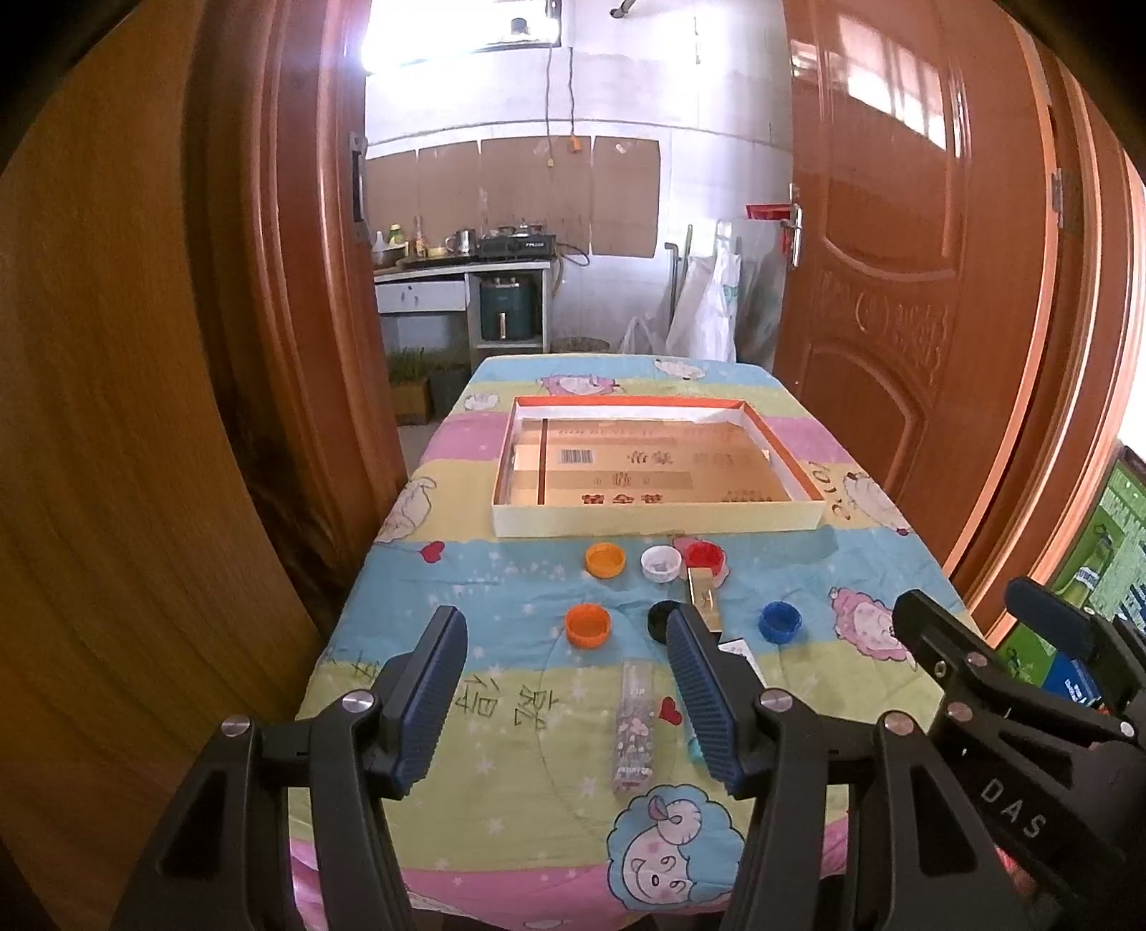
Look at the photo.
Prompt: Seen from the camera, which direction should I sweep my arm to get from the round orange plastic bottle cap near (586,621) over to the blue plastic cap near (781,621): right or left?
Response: right

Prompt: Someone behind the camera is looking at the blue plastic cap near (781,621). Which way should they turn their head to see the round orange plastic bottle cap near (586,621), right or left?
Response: left

